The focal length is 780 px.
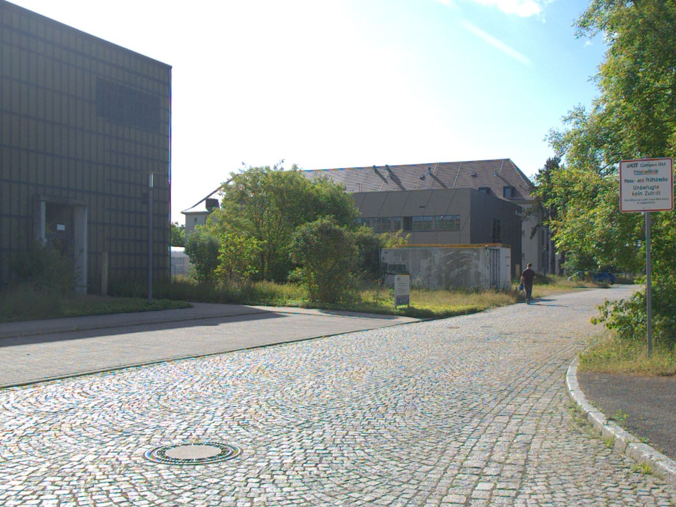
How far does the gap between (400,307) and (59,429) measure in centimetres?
1936

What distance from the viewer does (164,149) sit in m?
36.3

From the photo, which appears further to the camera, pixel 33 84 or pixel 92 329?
pixel 33 84

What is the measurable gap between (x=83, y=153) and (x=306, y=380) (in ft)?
78.9

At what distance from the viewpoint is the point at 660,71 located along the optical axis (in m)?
13.6

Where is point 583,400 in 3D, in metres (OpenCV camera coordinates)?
(2.74, 1.56, 8.59)

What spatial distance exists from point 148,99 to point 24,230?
30.1 ft

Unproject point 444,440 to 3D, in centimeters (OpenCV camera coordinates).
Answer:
(95, 159, 689)

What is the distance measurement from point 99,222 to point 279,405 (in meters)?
25.7

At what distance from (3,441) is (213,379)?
3.94 m

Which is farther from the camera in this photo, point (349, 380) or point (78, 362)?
point (78, 362)

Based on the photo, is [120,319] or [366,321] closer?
[120,319]

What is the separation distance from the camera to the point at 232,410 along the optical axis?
817cm

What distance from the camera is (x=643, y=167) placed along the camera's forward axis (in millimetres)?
11361

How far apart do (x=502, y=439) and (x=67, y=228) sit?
27.6m

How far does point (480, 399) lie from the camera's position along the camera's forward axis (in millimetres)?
9009

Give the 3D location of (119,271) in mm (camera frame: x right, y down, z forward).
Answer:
(-9360, 732, 33429)

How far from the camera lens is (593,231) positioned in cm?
1439

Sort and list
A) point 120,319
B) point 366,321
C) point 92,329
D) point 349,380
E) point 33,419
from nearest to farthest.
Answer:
1. point 33,419
2. point 349,380
3. point 92,329
4. point 120,319
5. point 366,321

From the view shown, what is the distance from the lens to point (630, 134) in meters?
14.8

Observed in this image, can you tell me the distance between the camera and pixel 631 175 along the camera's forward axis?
37.4ft

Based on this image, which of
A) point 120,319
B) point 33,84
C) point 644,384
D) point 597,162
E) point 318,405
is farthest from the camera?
point 33,84

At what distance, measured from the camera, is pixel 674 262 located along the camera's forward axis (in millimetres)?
14266
